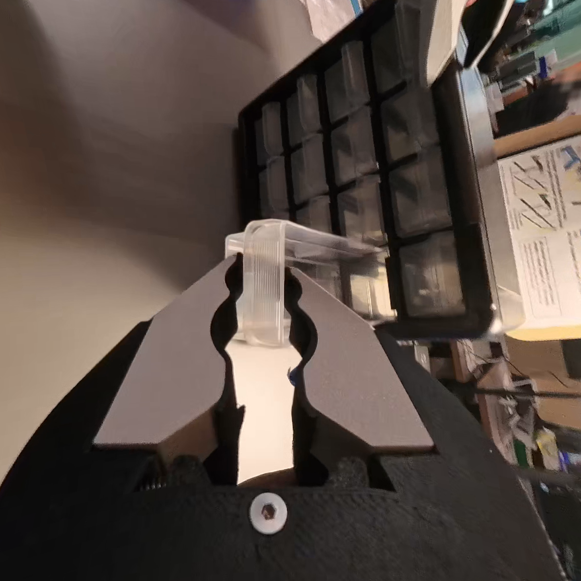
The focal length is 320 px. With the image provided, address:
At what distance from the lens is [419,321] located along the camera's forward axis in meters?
0.225

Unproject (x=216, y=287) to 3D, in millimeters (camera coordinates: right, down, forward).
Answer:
(-27, -1, 110)

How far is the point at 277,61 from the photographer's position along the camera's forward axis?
45.1cm

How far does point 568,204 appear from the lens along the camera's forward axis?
0.527 metres

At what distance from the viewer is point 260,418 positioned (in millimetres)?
326

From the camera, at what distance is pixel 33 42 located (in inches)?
8.53

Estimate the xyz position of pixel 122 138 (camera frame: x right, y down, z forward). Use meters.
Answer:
(-0.141, -0.125, 0.257)

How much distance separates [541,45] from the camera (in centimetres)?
489.4

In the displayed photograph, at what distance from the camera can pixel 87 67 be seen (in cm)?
24.4

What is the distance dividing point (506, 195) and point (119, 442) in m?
0.664

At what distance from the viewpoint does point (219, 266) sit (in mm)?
122

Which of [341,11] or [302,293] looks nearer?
[302,293]

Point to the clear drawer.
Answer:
(300,250)

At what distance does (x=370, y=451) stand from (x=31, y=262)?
0.231m

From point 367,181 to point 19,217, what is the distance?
0.811ft

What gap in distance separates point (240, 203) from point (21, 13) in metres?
0.216

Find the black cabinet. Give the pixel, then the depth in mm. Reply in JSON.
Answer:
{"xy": [466, 167], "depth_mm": 212}

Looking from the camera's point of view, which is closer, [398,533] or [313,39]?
[398,533]
